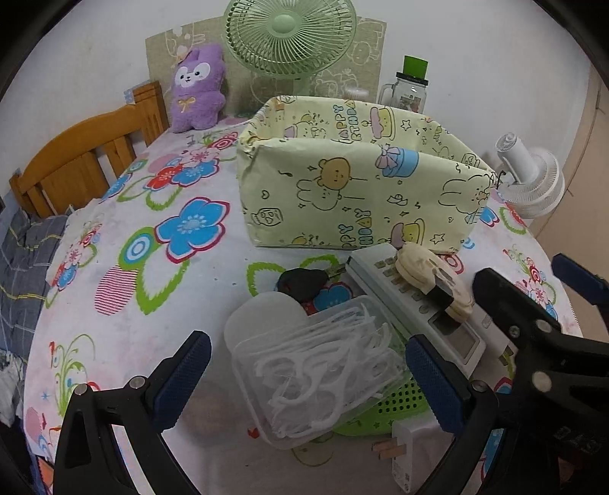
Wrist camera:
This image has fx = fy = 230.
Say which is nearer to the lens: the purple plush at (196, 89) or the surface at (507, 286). The surface at (507, 286) is closer.
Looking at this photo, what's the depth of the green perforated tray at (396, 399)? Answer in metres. Approximately 0.122 m.
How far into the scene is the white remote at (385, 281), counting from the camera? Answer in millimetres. It's about 155 mm away.
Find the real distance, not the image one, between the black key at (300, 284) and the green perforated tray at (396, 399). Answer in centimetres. I get 10.8 cm.
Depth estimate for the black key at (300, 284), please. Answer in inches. I'd estimate 7.0 in.
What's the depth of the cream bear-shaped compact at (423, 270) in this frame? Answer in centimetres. Looks like 15.0 cm.
